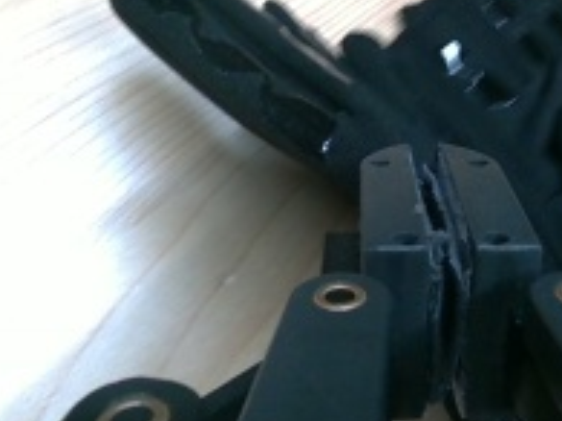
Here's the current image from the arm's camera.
[request] I'd like the distance from the camera to the surface at (119, 12). Give it in millimetres. Reply in plain English.
[reply] Approximately 163 mm.
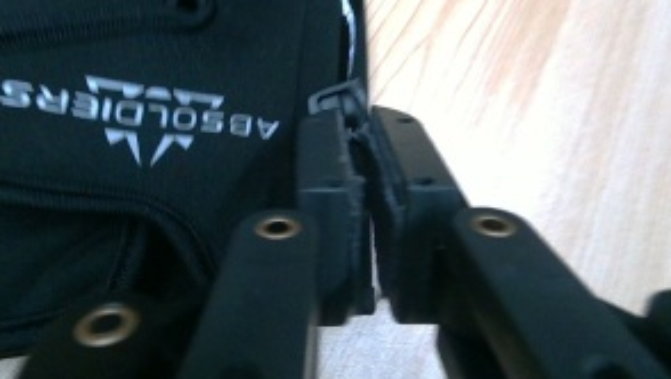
[request] I'd like the distance from the camera to the surface at (252, 275). Give it in millimetres. Reply in plain English.
[reply] Approximately 65 mm.
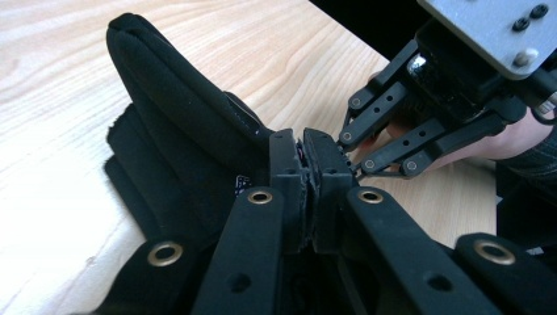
[request] I'd like the distance from the camera to the surface at (108, 116). Give it in millimetres. Reply in plain English.
[reply] Approximately 173 mm.
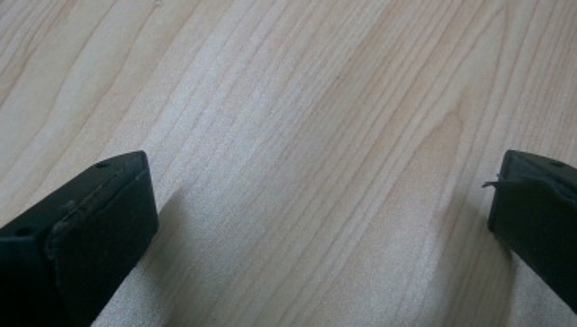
[request] I'd like the distance from the camera to the surface at (481, 11). Give it in millimetres. Reply in plain English.
[reply] Approximately 126 mm.
